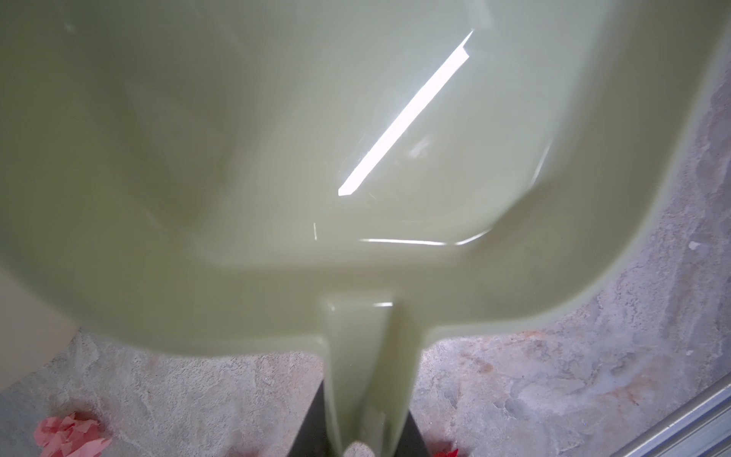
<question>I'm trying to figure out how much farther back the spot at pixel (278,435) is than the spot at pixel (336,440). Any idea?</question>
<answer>184mm</answer>
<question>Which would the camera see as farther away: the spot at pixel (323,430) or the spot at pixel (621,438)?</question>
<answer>The spot at pixel (621,438)</answer>
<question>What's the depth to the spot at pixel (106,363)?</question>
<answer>247mm</answer>
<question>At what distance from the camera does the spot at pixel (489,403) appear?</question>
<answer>224mm</answer>
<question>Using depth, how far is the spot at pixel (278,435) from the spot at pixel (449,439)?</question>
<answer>161mm</answer>
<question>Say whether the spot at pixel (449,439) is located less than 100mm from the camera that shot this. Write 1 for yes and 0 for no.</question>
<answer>0</answer>
